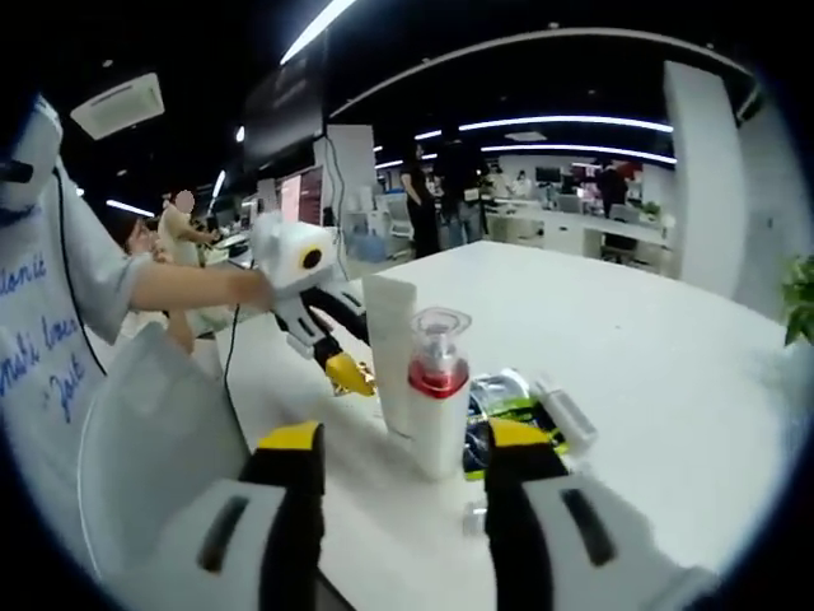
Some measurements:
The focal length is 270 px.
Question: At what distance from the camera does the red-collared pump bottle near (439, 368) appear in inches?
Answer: 6.8

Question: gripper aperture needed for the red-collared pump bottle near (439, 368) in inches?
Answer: 1.7

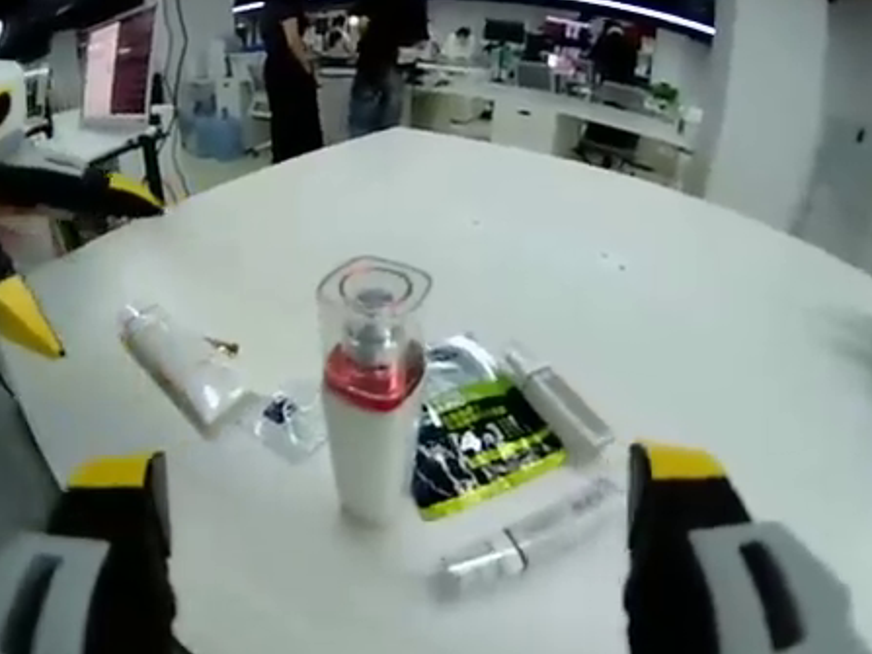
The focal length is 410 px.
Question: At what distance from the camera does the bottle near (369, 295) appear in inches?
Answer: 6.0

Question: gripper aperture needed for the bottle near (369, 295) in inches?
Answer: 1.7

